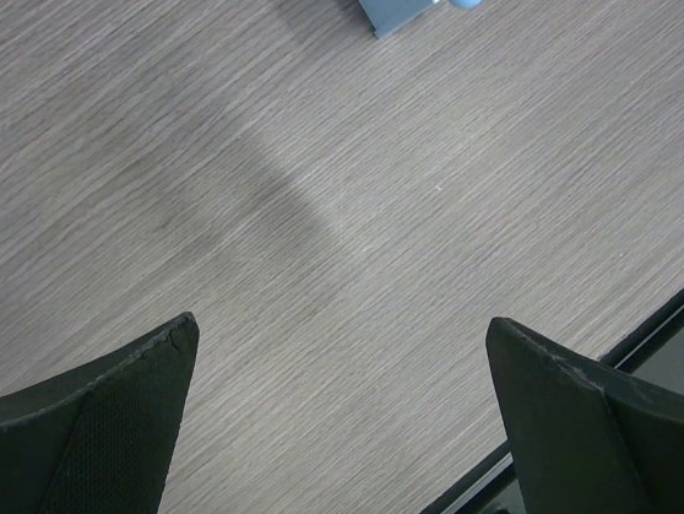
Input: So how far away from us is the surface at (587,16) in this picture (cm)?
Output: 27.4
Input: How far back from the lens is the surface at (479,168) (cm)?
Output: 27.7
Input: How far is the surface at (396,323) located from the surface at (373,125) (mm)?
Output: 113
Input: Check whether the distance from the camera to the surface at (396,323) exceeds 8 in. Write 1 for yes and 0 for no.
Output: 1
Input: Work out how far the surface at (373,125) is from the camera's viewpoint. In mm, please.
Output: 256
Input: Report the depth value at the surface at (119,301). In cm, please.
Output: 24.2
